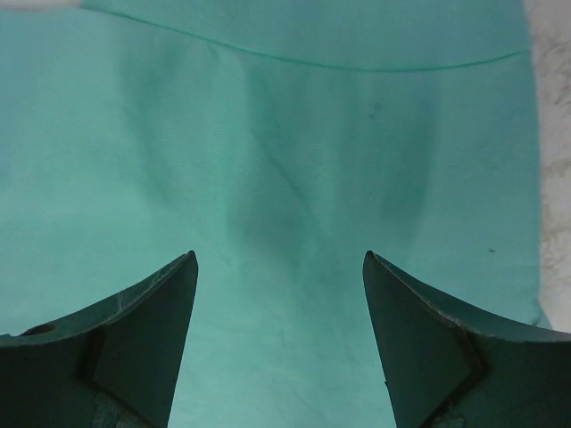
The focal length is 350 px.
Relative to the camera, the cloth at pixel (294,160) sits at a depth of 6.6 in.
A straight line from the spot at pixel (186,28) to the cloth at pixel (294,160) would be 3.0 in long.
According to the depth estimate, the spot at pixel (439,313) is 3.3 in from the camera.
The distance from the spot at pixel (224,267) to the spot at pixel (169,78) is 3.9 in.
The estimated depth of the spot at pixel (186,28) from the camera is 6.1 in.
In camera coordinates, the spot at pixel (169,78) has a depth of 6.3 in.
